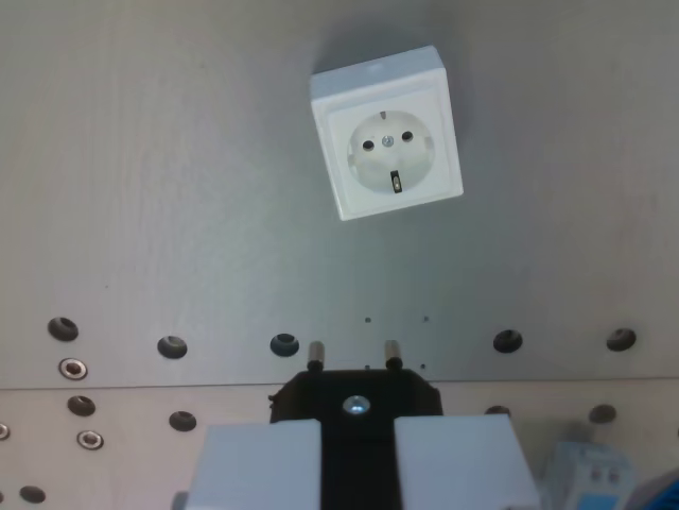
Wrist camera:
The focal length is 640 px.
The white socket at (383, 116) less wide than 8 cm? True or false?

true

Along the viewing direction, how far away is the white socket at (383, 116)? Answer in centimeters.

Maybe 29.0 cm.

